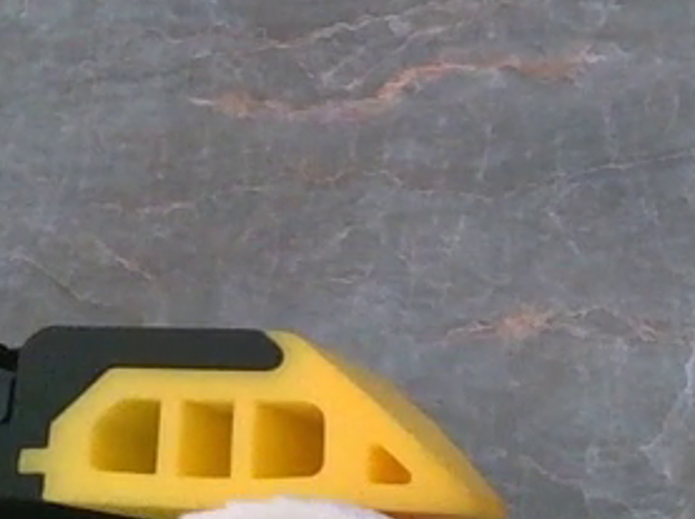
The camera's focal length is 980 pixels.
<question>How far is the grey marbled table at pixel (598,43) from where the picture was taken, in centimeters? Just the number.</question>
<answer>36.7</answer>
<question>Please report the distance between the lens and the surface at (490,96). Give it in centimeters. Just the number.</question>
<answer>38.0</answer>
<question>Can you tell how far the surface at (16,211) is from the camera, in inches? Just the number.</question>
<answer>18.6</answer>
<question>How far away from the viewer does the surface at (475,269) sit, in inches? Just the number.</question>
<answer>14.4</answer>
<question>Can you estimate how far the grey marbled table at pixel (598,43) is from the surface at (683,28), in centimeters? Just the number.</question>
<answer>3.1</answer>
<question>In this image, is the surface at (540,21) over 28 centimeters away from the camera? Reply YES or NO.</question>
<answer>YES</answer>
